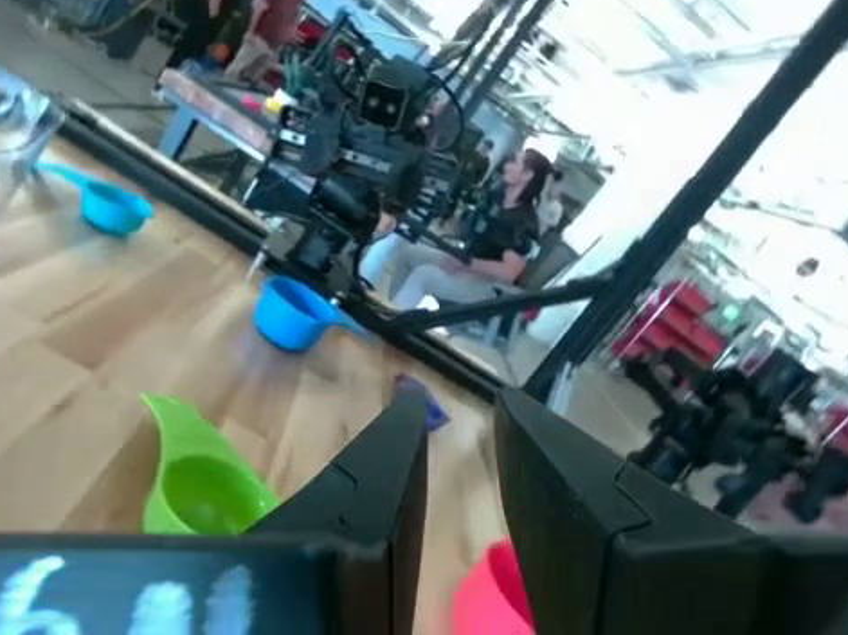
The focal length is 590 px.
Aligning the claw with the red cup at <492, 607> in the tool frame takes 3 cm to the right and 22 cm down.
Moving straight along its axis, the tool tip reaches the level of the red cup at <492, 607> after 16 cm.
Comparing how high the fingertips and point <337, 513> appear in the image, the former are higher.
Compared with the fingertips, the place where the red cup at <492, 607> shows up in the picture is lower.
